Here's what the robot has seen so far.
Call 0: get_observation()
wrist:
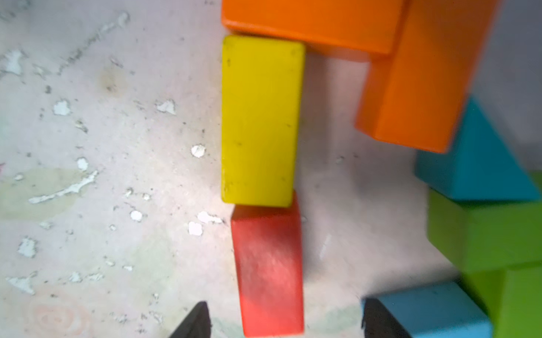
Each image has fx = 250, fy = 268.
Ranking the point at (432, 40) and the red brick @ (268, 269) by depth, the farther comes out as the red brick @ (268, 269).
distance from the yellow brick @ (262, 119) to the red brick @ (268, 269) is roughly 6.0 centimeters
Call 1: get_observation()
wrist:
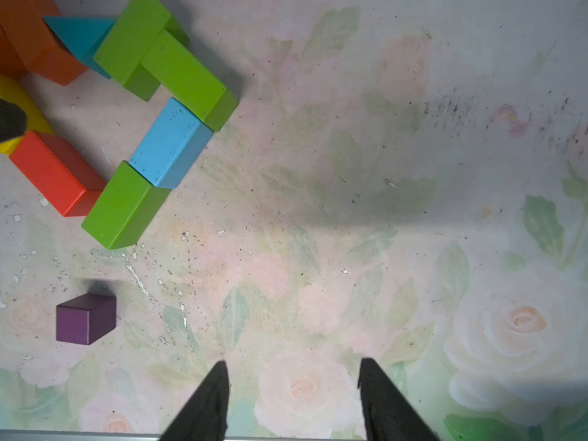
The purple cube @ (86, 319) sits 19.6 centimeters from the camera.
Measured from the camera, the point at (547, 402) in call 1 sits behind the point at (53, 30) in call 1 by 4.4 centimeters.
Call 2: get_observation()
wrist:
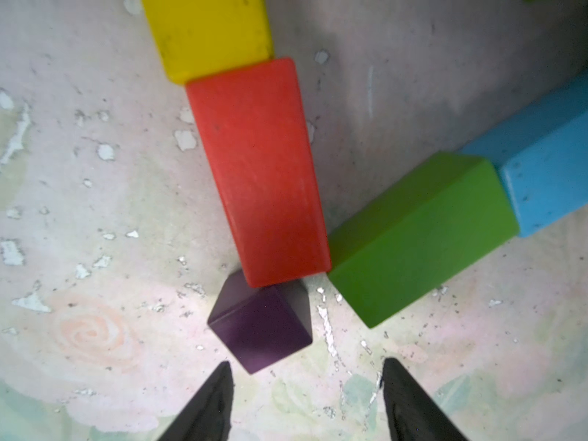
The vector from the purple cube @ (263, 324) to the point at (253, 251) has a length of 2.8 centimeters.
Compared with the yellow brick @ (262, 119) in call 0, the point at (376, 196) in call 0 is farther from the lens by 3.7 centimeters.
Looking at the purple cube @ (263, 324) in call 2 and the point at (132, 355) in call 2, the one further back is the point at (132, 355) in call 2.
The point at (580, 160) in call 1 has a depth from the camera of 20.8 centimeters.
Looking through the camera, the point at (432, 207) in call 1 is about 21.3 centimeters away.
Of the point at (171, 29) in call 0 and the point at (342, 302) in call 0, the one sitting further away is the point at (342, 302) in call 0.
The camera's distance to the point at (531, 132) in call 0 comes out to 11.9 centimeters.
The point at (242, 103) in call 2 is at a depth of 7.0 centimeters.
